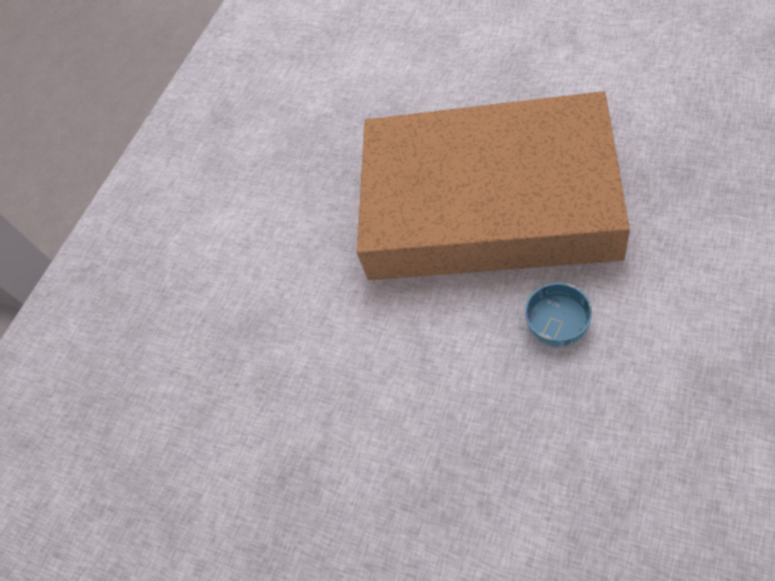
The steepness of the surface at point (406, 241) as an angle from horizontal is 1 deg.
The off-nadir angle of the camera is 32 deg.
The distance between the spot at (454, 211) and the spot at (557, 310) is 12.6 centimeters.
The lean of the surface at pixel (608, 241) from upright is 0 deg.
